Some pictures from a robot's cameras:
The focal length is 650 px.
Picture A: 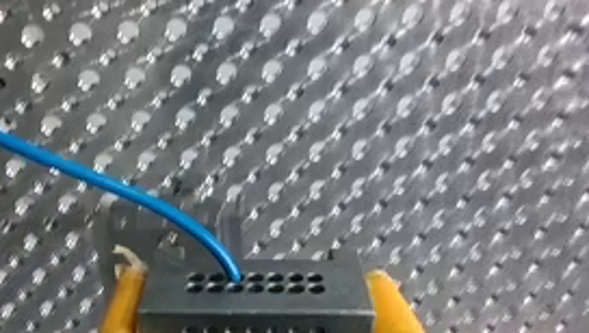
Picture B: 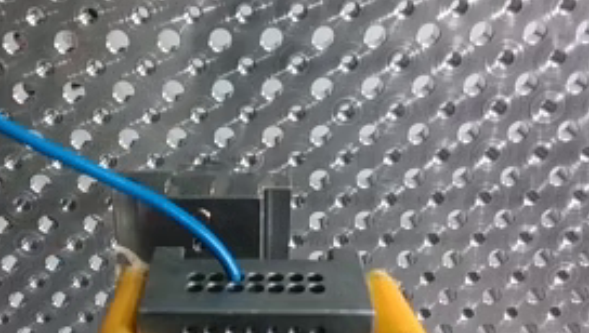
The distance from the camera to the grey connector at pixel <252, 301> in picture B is 10.1 cm.
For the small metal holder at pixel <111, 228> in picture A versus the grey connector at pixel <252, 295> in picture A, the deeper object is the small metal holder.
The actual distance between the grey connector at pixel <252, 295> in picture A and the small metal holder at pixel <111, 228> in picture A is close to 20.8 cm.
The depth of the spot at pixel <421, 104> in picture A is 29.0 cm.
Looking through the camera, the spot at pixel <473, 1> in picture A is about 27.6 cm away.
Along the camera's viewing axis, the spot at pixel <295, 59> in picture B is 25.2 cm out.
